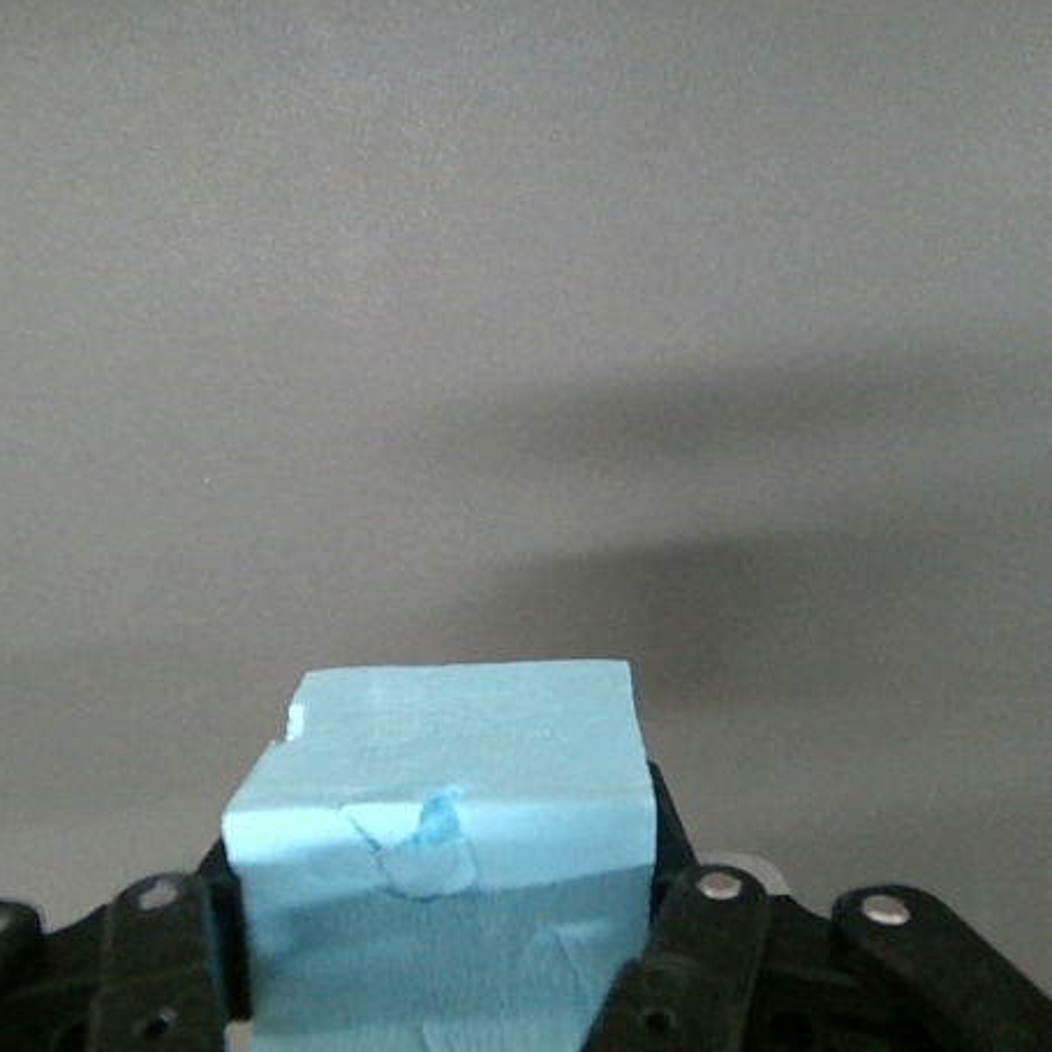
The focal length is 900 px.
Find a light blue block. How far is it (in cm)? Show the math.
Position in the image: (440, 842)
Edge pixels: (230, 856), (653, 856)
Apparent span = 653 - 230 = 423 px
True span ≈ 5.8 cm
Distance from the camera = focal length × true span / apparent span = 900 × 5.8 / 423 = 12.3 cm
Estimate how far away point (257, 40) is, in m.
0.295
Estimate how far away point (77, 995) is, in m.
0.104
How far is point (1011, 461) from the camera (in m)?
0.330
